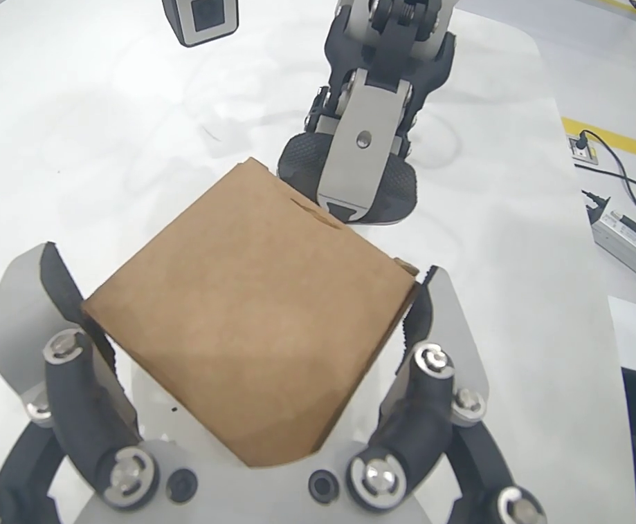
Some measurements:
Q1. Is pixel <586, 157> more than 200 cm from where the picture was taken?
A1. no

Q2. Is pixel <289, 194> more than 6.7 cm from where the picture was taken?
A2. yes

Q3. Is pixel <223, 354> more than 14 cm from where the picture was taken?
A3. no

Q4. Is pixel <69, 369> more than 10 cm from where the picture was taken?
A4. no

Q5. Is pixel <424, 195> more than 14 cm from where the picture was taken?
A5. yes

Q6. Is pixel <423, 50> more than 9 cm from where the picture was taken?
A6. yes

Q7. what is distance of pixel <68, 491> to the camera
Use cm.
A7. 12.5 cm

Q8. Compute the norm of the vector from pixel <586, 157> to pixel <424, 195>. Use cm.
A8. 149.7 cm

